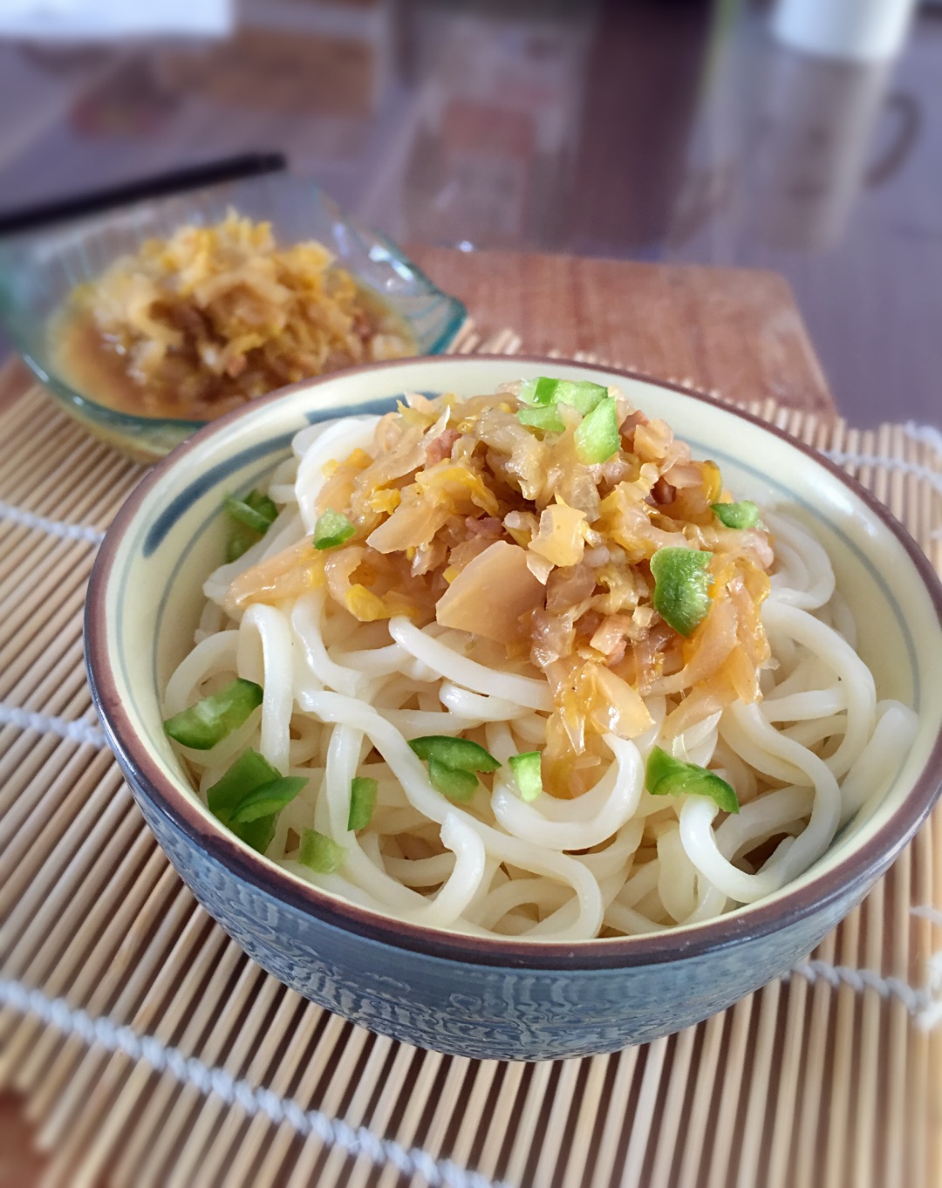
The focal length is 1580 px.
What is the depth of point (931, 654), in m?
0.292
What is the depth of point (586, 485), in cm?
28.6
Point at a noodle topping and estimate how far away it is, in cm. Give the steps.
Pixel: (545, 558)
Opposite edges: (327, 482), (764, 634)
Span in pixels = √((764 − 327)² + (634 − 482)²) = 463 px
Actual span ≈ 8.4 cm
Depth = focal length × actual span ÷ span in pixels = 1580 × 8.4 ÷ 463 = 28.7 cm
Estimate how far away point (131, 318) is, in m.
0.422
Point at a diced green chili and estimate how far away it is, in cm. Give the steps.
Pixel: (239, 794)
Opposite edges: (242, 752), (249, 845)
Span in pixels = √((249 − 242)² + (845 − 752)²) = 93 px
Actual span ≈ 1.6 cm
Depth = focal length × actual span ÷ span in pixels = 1580 × 1.6 ÷ 93 = 27.2 cm
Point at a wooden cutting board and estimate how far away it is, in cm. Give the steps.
Pixel: (645, 317)
Opposite edges: (410, 253), (820, 364)
Span in pixels = √((820 − 410)² + (364 − 253)²) = 425 px
Actual span ≈ 13.1 cm
Depth = focal length × actual span ÷ span in pixels = 1580 × 13.1 ÷ 425 = 48.7 cm
